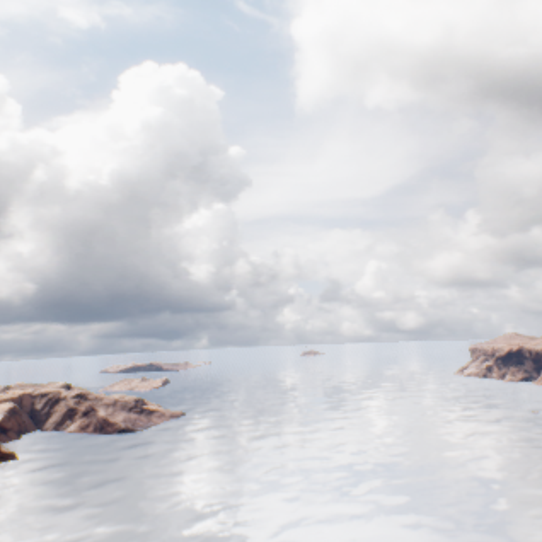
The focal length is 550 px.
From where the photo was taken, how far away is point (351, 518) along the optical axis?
75819 millimetres

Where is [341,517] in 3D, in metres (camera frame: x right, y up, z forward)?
(10.22, -32.55, 76.76)

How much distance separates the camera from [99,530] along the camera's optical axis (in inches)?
3086

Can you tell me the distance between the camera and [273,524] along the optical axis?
7619cm

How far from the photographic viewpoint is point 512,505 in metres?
76.3

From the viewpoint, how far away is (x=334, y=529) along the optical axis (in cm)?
7281

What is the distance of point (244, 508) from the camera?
82.9m

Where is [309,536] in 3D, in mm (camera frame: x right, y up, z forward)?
(5420, -32184, 71137)

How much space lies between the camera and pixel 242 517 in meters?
79.5

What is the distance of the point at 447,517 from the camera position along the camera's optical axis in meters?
73.8

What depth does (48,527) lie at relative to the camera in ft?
266
